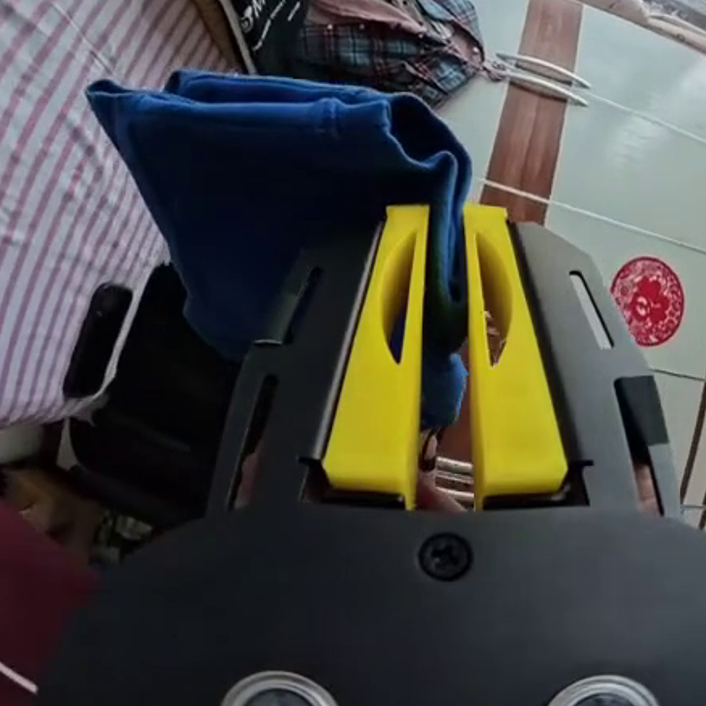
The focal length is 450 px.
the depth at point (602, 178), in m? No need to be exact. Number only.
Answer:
1.4
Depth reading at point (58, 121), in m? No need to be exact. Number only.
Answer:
0.5
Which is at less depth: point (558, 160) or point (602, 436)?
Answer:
point (602, 436)
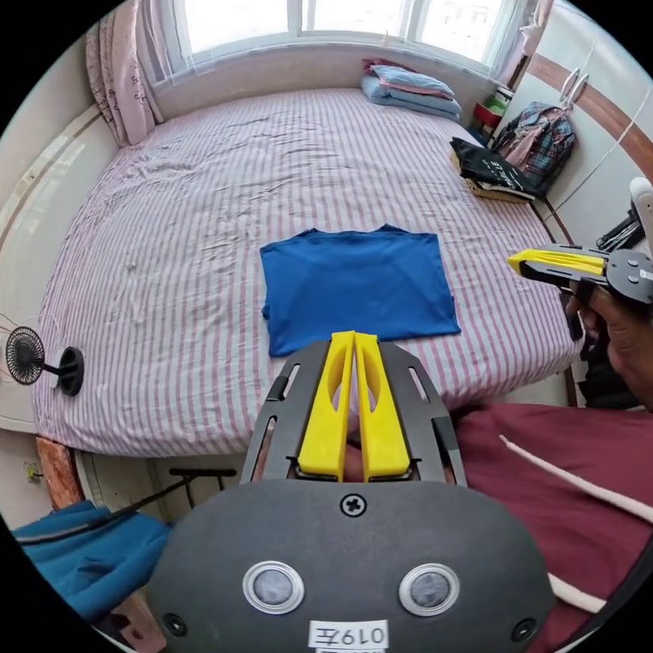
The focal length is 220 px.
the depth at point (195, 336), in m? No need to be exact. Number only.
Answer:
0.6
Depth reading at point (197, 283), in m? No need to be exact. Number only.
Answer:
0.6
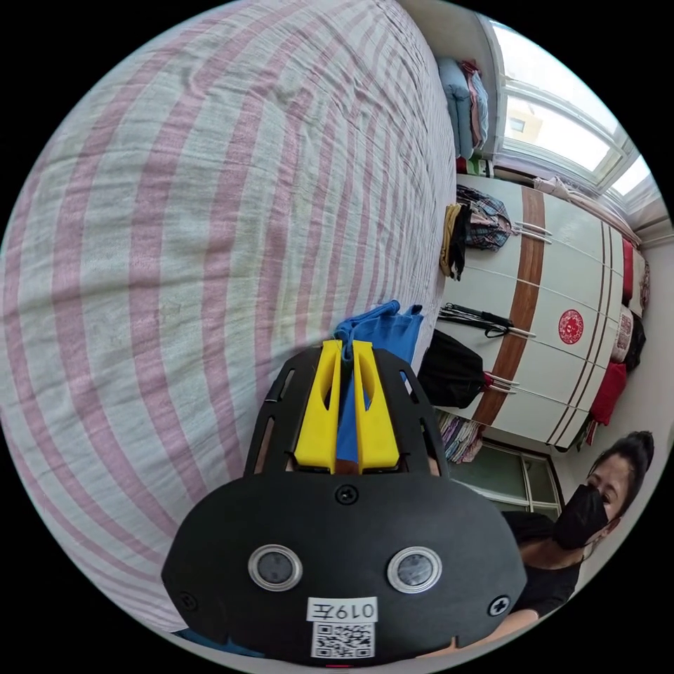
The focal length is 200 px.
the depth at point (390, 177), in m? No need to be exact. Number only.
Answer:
0.2
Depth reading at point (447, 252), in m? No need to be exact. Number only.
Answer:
0.8
